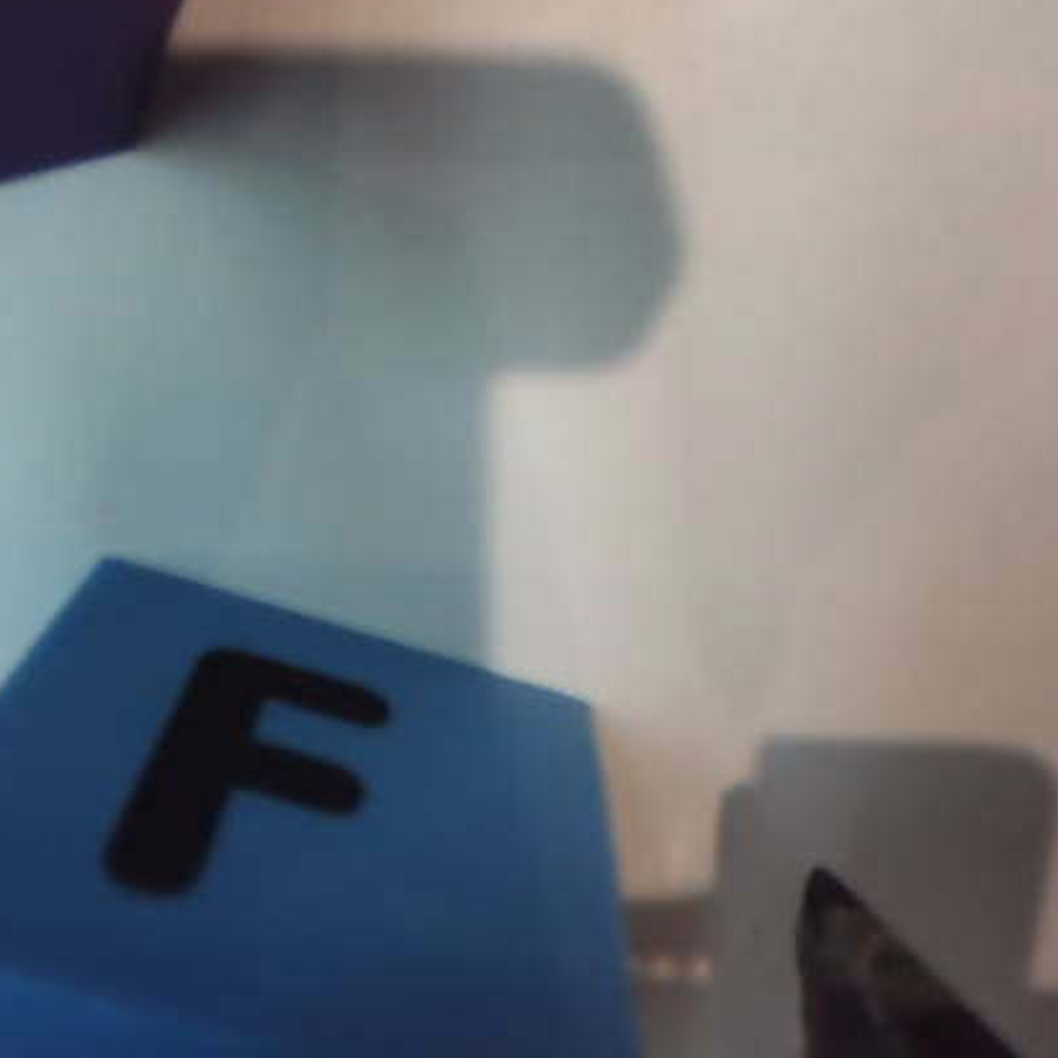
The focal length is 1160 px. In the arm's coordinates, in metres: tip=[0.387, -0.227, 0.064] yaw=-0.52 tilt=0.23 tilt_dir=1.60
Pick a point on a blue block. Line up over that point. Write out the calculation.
Blue block: pixel (243, 853)
Spot straight below the gripper: (390, 731)
Error right in the picture ≈ -0.005 m
Error up in the picture ≈ 0.012 m (measured parallel to the ground, though from here the point appears below the landing spot)
Picture right, in the arm's axes = (cos(yaw), sin(yaw)) = (cos(-0.52), sin(-0.52)) = (0.868, -0.497)
Picture up, in the arm's axes = (-sin(yaw), cos(yaw)) = (0.497, 0.868)
Move = error right × picture right + error up × picture up = -0.005 × (0.868, -0.497) + 0.012 × (0.497, 0.868) = (0.002, 0.013) m
Goal = tip + move = (0.387, -0.227) + (0.002, 0.013) = (0.389, -0.214) m
Distance to move = √(0.002² + 0.013²) = 0.013 m
Lined up before the move (within 0.02 m)? 0.013 < 0.02, so yes
